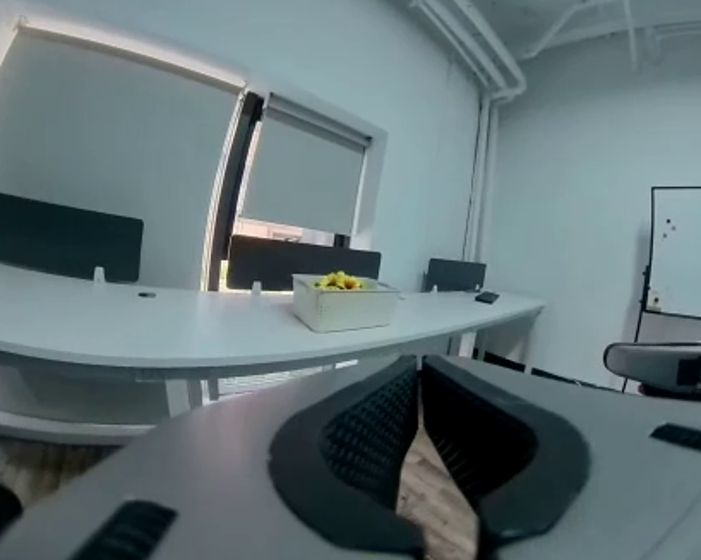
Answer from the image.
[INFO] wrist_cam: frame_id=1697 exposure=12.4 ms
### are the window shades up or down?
mostly pulled down

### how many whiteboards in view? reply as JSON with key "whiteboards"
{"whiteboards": 1}

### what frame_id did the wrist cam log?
1697

### Checking: how far is the basket near (347, 303) from the spot at (489, 230) in feet?
6.2 feet

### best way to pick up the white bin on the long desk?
Grip it by the rim or opposite sides and keep it level so the yellow items inside don't spill.

### How far off is the basket near (347, 303) from whoever took this picture in feet?
2.8 feet

